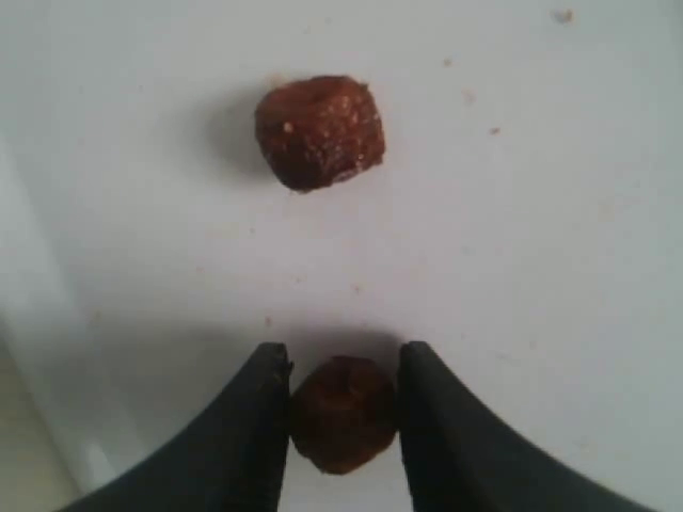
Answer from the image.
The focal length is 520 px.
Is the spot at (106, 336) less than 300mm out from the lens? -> yep
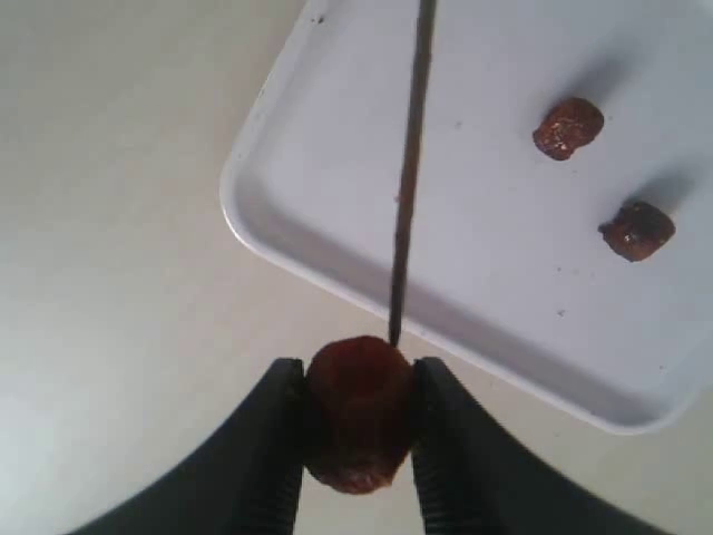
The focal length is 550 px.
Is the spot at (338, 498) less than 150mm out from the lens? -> nope
